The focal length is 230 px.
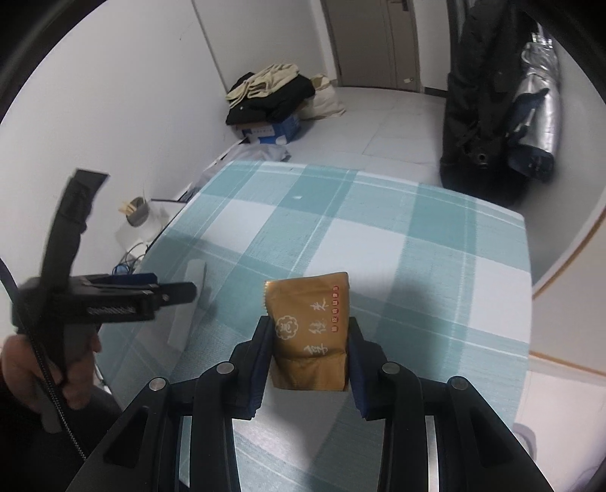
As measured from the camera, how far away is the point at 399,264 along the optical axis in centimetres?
18.4

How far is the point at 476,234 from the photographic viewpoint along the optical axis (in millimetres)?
179

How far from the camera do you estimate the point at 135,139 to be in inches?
26.78

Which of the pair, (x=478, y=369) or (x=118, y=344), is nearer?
(x=478, y=369)

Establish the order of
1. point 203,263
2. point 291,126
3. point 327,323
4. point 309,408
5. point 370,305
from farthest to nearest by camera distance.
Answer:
1. point 291,126
2. point 203,263
3. point 370,305
4. point 309,408
5. point 327,323

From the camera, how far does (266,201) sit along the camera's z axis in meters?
0.265

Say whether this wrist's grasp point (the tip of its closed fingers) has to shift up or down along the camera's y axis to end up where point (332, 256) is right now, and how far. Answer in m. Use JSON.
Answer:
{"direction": "up", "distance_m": 0.042}

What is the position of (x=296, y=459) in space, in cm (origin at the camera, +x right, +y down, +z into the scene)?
(-0.7, 13.5, 11.7)

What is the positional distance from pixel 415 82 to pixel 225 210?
85.95 inches

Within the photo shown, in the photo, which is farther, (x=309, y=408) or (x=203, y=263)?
(x=203, y=263)

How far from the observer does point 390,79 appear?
5.003 feet

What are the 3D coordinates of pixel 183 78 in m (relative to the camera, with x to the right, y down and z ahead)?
(-0.576, -0.864, 0.730)

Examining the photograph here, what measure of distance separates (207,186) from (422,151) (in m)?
1.059

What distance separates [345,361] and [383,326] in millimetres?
73

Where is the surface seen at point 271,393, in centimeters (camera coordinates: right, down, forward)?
(-2.5, 9.5, 14.9)

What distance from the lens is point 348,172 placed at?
0.263 metres

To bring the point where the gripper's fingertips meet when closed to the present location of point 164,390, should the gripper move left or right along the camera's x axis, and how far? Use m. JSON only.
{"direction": "left", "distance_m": 0.048}

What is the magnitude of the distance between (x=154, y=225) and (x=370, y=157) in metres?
0.981

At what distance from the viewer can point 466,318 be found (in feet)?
0.471

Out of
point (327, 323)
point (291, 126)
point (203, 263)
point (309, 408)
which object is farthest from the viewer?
point (291, 126)

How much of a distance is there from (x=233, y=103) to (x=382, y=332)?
125.6cm

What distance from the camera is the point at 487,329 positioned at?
13.3 centimetres

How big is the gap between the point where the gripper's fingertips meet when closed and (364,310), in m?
0.059

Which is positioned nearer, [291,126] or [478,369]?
[478,369]

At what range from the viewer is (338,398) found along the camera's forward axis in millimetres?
138

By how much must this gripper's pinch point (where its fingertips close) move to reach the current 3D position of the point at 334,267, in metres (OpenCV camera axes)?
(0.023, -0.032, 0.068)

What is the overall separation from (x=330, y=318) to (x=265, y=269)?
12.0 centimetres
